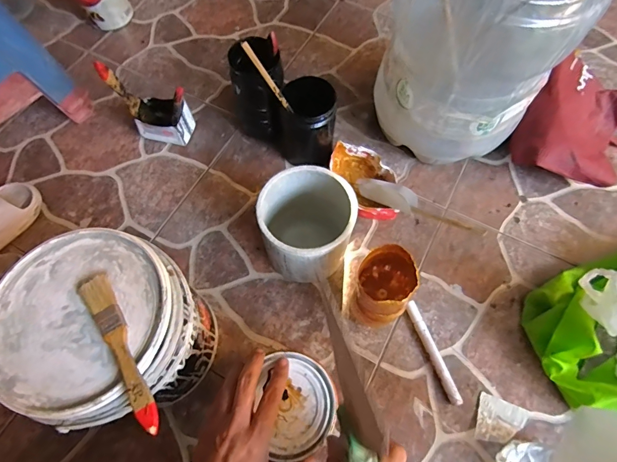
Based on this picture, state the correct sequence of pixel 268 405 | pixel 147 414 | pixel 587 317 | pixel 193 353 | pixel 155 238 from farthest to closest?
pixel 155 238, pixel 587 317, pixel 193 353, pixel 268 405, pixel 147 414

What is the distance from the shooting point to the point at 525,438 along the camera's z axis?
0.470 meters

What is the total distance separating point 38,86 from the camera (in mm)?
599

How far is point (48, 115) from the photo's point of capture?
2.326 feet

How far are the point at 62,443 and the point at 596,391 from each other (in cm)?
67.1

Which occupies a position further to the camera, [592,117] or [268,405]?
[592,117]

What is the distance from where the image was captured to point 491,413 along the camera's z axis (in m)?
0.484

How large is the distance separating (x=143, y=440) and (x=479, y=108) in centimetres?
62.8

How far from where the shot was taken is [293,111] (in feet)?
1.807

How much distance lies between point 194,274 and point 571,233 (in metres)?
0.615

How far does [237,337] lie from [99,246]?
0.765 feet

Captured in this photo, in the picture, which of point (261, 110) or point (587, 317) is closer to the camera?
point (587, 317)

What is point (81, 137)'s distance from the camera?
2.229 ft

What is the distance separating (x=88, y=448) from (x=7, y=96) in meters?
0.548

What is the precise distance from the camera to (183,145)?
0.660 m

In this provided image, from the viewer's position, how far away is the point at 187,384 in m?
0.453

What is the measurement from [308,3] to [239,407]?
87.8cm

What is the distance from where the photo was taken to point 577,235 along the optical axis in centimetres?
60.0

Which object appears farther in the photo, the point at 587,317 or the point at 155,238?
the point at 155,238

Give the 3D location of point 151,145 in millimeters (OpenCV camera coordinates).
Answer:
(-293, -160, 666)

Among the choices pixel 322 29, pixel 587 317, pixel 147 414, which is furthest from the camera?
pixel 322 29

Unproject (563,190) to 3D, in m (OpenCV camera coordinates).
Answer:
(0.439, -0.070, 0.631)

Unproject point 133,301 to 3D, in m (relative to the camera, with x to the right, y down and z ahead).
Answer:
(-0.174, 0.070, 0.354)
